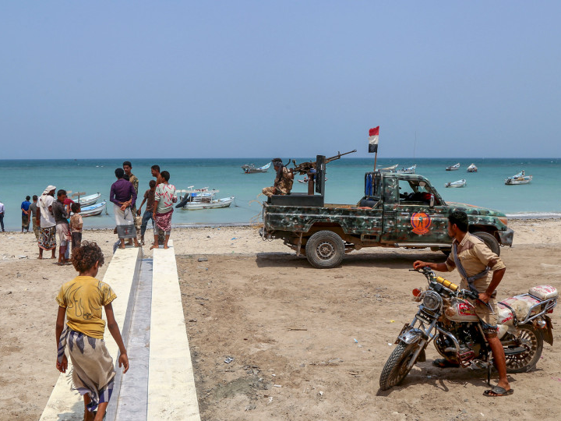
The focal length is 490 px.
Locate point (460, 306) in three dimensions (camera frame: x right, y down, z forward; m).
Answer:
(1.65, 0.88, 4.55)

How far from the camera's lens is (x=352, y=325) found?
21.7 ft

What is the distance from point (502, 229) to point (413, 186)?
2064 mm

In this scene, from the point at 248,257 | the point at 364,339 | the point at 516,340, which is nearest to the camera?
the point at 516,340

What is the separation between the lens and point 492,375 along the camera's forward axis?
5.10 metres

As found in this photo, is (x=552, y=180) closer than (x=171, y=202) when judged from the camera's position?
No

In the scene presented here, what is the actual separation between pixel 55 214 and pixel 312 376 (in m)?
6.83

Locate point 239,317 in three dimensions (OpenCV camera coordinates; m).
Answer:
(-0.58, 1.52, 6.88)

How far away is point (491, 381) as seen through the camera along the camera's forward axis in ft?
16.3

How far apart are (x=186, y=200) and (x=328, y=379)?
87.1ft

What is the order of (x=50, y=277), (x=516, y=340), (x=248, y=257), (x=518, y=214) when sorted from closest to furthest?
(x=516, y=340) → (x=50, y=277) → (x=248, y=257) → (x=518, y=214)

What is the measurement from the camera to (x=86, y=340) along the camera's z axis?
10.7ft

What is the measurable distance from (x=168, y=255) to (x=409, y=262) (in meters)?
5.57

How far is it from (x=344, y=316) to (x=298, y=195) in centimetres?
442

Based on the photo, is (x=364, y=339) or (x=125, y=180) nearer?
(x=364, y=339)

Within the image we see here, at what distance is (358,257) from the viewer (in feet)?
38.7

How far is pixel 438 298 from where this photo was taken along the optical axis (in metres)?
4.39

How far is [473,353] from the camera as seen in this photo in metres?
4.76

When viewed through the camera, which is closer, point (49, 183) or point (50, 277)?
point (50, 277)

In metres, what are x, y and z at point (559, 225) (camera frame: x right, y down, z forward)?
(10.65, 0.58, 19.18)

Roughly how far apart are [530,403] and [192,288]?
551 cm

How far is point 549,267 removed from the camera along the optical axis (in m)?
10.8

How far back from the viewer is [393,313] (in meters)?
7.23
